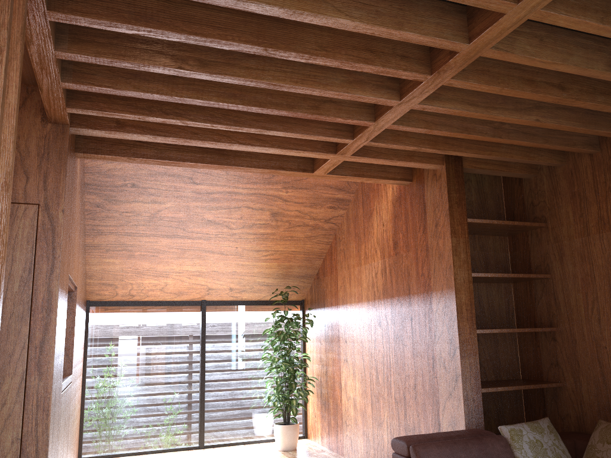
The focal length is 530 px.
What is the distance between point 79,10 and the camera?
1889 mm

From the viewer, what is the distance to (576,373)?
359 cm

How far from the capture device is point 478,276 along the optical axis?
360cm

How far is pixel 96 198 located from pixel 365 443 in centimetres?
313

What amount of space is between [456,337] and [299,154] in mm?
1579

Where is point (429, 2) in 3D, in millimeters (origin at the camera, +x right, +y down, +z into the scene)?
(458, -914, 2107)

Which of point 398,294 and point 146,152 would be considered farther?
point 398,294

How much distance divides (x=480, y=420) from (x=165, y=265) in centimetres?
330

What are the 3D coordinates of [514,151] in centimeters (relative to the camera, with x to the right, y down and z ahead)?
(136, -55, 359)

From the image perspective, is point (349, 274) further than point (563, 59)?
Yes

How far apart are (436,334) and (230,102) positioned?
7.02ft

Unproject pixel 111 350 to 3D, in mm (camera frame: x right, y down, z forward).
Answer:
(-2093, 1231, 5474)

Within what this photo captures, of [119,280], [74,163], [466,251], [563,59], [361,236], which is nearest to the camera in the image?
[563,59]

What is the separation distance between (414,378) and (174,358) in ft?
9.37

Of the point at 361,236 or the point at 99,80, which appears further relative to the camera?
the point at 361,236

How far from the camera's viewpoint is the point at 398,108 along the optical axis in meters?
2.73

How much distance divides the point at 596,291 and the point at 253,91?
255 centimetres

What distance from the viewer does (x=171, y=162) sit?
11.4 feet

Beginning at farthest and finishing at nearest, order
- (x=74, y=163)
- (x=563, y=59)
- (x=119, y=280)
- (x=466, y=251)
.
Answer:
1. (x=119, y=280)
2. (x=466, y=251)
3. (x=74, y=163)
4. (x=563, y=59)

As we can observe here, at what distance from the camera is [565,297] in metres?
3.70

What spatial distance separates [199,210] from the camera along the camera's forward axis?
4815mm

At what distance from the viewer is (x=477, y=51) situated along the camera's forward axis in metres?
2.19

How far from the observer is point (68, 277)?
318 centimetres
